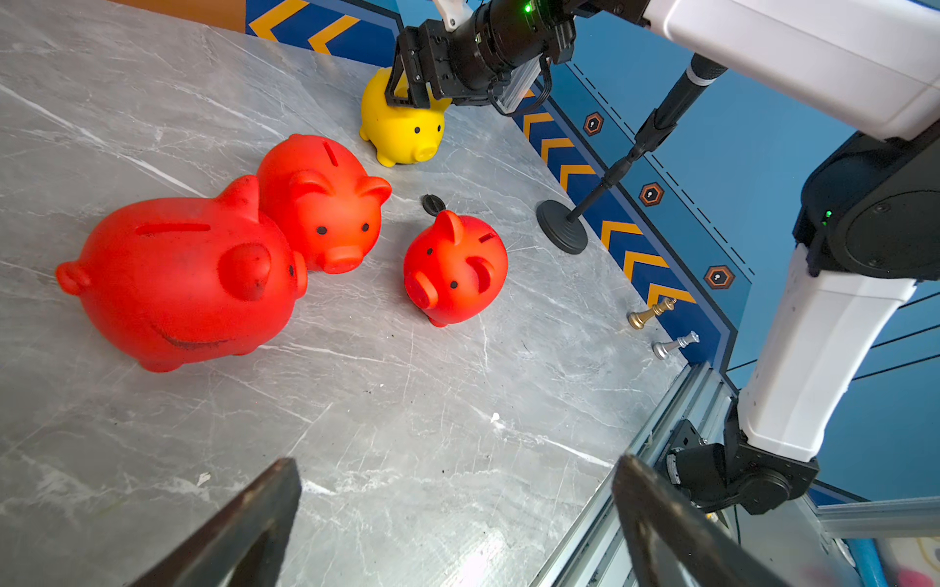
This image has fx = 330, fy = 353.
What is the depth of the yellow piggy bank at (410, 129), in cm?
41.2
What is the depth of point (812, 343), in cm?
28.2
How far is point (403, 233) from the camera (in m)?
0.421
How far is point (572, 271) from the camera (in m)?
0.581
